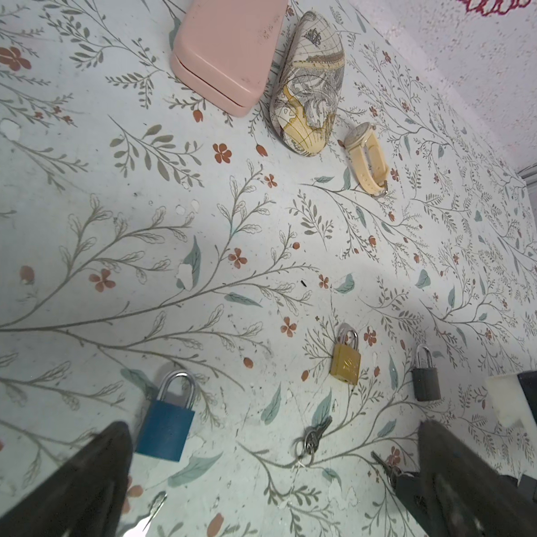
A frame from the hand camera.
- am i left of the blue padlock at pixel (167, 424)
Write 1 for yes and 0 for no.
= 0
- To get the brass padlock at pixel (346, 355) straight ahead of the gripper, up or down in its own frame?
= down
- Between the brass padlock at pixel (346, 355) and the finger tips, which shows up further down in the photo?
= the finger tips
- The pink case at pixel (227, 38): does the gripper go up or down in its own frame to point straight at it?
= up
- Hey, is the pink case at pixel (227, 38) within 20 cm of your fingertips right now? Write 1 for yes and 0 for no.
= 0
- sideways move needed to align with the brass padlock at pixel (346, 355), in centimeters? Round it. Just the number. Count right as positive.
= 6
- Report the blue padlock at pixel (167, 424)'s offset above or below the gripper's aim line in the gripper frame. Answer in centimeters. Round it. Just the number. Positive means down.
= 5
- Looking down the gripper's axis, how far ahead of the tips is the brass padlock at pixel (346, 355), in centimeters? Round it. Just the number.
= 12
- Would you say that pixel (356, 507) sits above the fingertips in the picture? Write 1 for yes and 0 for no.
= 0
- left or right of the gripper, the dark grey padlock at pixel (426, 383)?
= right
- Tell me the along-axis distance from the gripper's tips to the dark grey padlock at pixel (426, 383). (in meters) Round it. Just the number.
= 0.15
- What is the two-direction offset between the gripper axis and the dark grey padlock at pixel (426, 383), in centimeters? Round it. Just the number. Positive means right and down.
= (15, 14)
